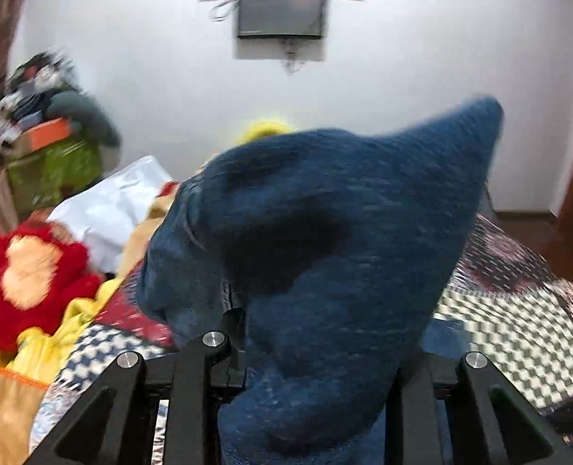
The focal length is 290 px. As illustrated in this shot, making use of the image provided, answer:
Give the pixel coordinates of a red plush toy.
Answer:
(27,271)

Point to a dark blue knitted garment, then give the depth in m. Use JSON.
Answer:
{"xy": [330, 210], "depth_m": 0.059}

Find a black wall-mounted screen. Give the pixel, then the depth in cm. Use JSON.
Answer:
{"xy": [281, 10], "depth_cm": 99.5}

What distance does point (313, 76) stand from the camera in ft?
4.030

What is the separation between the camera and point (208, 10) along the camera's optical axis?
41.07 inches

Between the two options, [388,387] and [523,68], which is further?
[523,68]

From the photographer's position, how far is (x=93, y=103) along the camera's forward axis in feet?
3.739

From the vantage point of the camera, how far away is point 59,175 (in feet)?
3.484

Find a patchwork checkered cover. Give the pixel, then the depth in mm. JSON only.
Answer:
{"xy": [514, 322], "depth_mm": 299}

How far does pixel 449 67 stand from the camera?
1137 millimetres

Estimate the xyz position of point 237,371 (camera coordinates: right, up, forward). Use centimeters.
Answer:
(-1.4, -3.9, 7.3)

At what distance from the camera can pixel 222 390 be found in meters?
0.068

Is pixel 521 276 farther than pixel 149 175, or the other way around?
pixel 149 175

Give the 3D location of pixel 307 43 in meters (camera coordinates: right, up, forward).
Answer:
(0.090, 0.877, 1.137)

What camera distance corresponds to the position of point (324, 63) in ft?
3.896

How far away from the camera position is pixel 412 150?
2.14 inches

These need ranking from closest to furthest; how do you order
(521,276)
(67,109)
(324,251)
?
(324,251)
(521,276)
(67,109)

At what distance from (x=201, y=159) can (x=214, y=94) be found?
357mm

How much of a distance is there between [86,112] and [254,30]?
0.924 metres

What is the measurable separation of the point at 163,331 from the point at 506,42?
75.96 inches

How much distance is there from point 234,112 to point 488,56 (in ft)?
4.689
